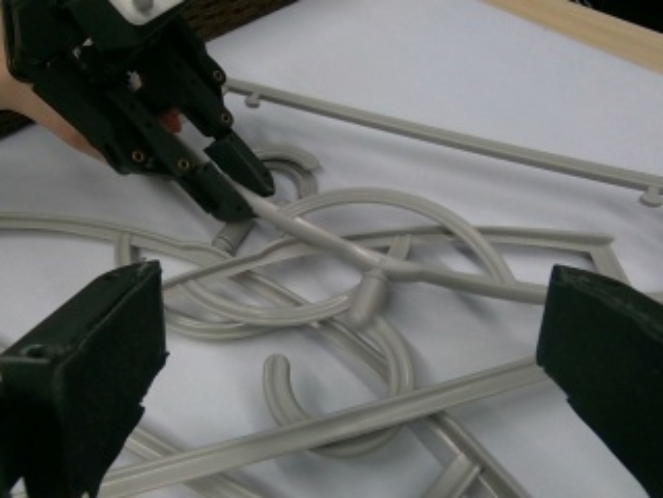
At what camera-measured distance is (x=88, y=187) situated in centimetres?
29.4

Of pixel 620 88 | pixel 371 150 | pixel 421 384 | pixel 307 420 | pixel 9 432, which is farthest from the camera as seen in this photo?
pixel 620 88

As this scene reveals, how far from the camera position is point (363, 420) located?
191mm

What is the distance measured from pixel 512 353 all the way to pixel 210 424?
0.147m

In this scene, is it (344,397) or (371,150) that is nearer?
(344,397)

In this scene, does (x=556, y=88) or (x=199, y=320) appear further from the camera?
(x=556, y=88)

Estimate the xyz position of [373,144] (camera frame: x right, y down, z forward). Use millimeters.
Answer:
(29, -72, 312)

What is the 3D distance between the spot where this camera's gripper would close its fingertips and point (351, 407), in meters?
0.116

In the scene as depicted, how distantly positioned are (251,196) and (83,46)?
10.3 cm

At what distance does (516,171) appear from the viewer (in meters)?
0.294

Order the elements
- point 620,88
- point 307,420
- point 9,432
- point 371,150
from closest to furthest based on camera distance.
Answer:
point 9,432 → point 307,420 → point 371,150 → point 620,88

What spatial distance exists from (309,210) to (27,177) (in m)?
0.206

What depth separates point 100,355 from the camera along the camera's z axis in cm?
6.8

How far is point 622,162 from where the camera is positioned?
29.6 centimetres

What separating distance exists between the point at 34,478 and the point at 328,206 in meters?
0.213

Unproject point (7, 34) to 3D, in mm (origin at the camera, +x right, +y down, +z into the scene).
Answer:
(-131, -87, 173)

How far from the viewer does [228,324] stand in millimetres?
229

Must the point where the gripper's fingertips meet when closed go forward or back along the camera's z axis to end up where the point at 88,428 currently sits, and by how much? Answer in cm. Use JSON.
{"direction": "back", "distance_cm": 4.8}

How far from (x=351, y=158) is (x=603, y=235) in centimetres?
15.5

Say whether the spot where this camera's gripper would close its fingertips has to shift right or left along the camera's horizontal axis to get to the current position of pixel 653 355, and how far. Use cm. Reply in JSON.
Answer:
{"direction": "right", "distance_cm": 4.7}

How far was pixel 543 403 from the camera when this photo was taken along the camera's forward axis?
20.8 cm

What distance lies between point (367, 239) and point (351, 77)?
168 mm

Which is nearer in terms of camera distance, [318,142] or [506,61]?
[318,142]

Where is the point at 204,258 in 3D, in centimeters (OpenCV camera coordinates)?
(-7.2, 0.5, 25.2)

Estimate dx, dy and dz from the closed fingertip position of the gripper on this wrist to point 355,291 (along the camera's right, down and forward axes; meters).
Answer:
(0.009, 0.015, 0.116)

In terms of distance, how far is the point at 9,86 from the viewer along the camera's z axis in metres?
0.201

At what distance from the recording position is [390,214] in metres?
0.274
